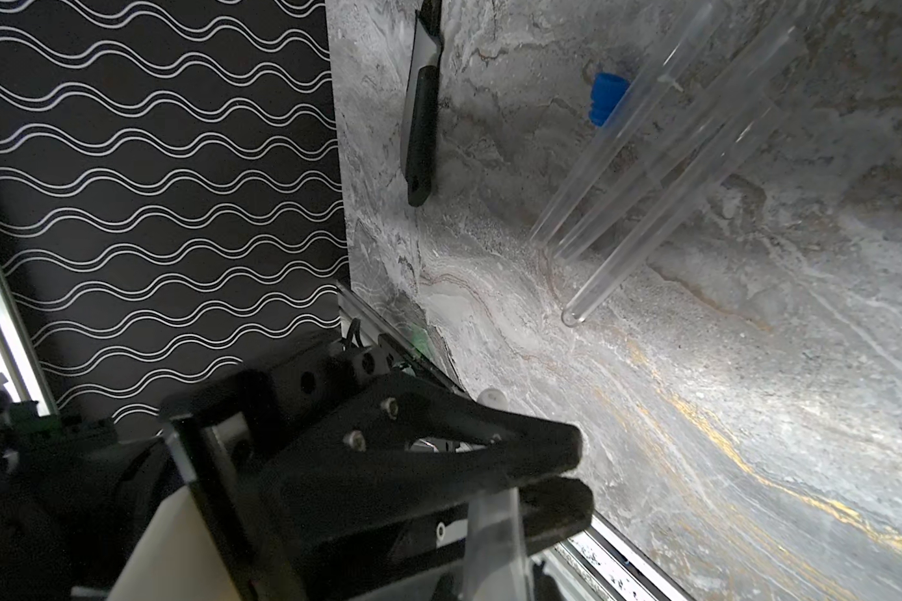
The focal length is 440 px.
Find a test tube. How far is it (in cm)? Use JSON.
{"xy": [760, 117], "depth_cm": 17.3}
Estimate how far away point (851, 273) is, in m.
0.16
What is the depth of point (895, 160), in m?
0.14
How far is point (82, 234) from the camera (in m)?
0.49
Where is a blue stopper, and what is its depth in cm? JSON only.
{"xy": [609, 88], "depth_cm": 21.9}
